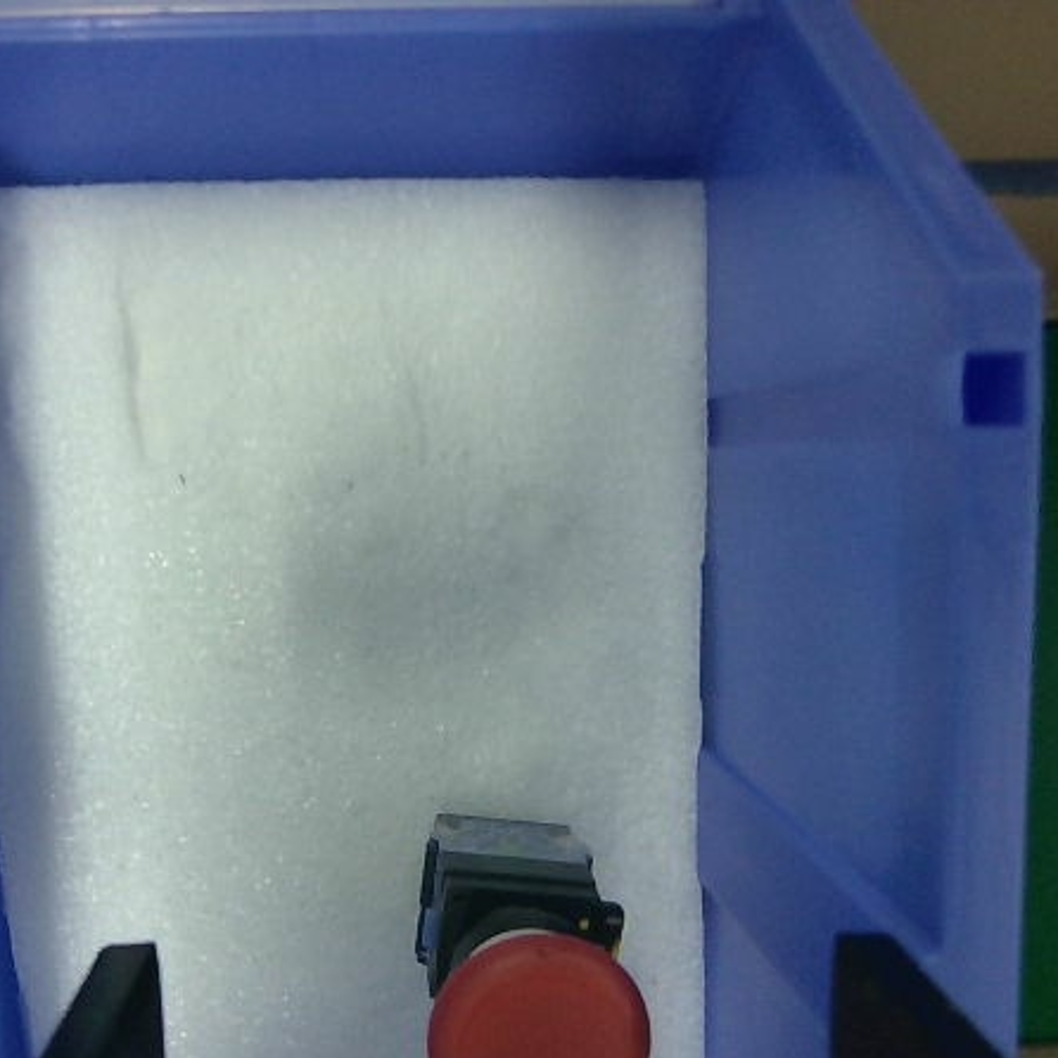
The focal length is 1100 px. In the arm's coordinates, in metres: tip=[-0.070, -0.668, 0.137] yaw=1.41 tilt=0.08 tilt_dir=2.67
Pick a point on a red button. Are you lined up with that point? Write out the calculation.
Red button: pixel (542, 1021)
Going straight down, the gripper lands at: (453, 823)
Offset right in the image ~ 0.011 m
Offset up in the image ~ -0.018 m
Image right, in the arm's axes = (cos(yaw), sin(yaw)) = (cos(1.41), sin(1.41)) = (0.160, 0.987)
Image up, in the arm's axes = (-sin(yaw), cos(yaw)) = (-0.987, 0.160)
Move = offset right * image right + offset up * image up = 0.011 * (0.160, 0.987) + (-0.018) * (-0.987, 0.160) = (0.020, 0.008) m
New position = tip + move = (-0.070, -0.668) + (0.020, 0.008) = (-0.050, -0.660) m
Distance to move = sqrt(0.020**2 + 0.008**2) = 0.022 m
Lined up (within 0.02 m)? 0.022 >= 0.02, so no
